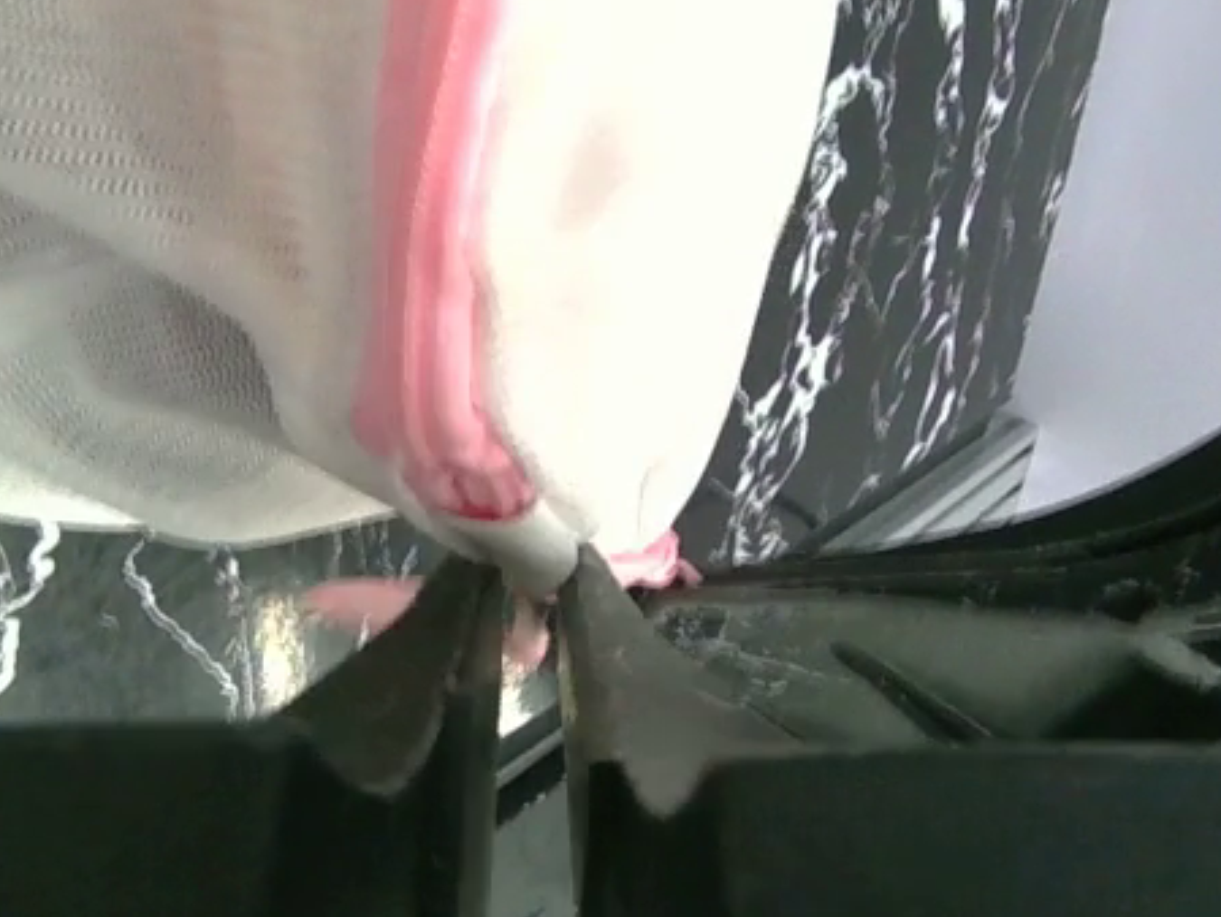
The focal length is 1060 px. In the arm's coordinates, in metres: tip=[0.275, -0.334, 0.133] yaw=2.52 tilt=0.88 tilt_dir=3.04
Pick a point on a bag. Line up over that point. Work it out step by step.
Bag: at (204, 153)
Going straight down, the gripper lands at: (129, 329)
Gap right in the picture ≈ -0.029 m, after correcting for the viewing angle (in raw pixels, the point is right of the landing spot)
Gap up in the picture ≈ 0.058 m
Picture right, in the arm's axes = (cos(yaw), sin(yaw)) = (cos(2.52), sin(2.52)) = (-0.813, 0.582)
Picture up, in the arm's axes = (-sin(yaw), cos(yaw)) = (-0.582, -0.813)
Move = gap right × picture right + gap up × picture up = -0.029 × (-0.813, 0.582) + 0.058 × (-0.582, -0.813) = (-0.010, -0.064) m
Goal = tip + move = (0.275, -0.334) + (-0.010, -0.064) = (0.265, -0.398) m
Distance to move = √((-0.010)² + (-0.064)²) = 0.065 m
Already lined up (within 0.02 m)? 0.065 ≥ 0.02, so no
